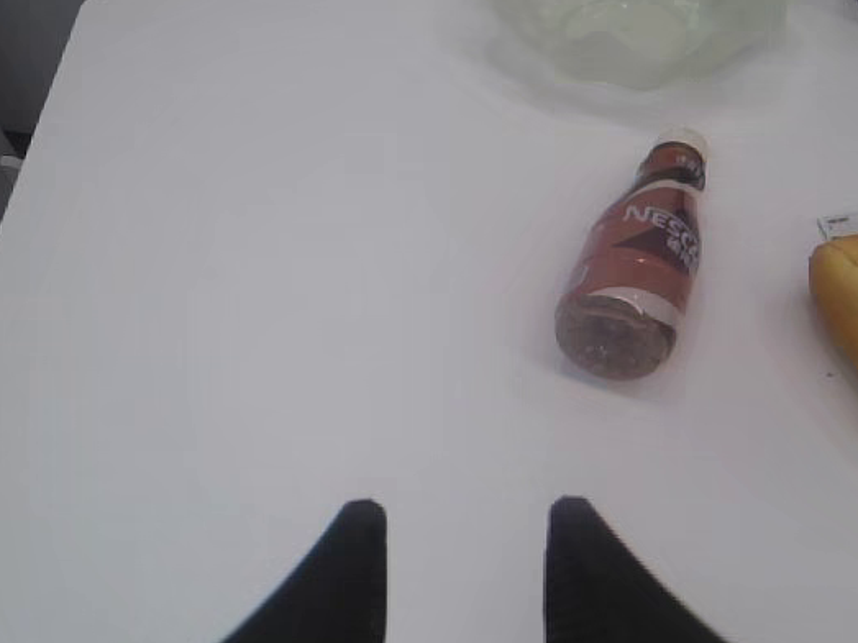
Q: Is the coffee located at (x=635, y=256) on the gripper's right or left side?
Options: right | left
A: right
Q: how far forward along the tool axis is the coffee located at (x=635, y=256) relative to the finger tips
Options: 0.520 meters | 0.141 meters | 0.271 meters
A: 0.271 meters
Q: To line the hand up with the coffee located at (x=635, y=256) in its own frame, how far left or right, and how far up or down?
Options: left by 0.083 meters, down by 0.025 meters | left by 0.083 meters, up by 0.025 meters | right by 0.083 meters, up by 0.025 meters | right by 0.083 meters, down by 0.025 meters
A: right by 0.083 meters, down by 0.025 meters
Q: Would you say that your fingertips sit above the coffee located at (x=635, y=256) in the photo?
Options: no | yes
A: no
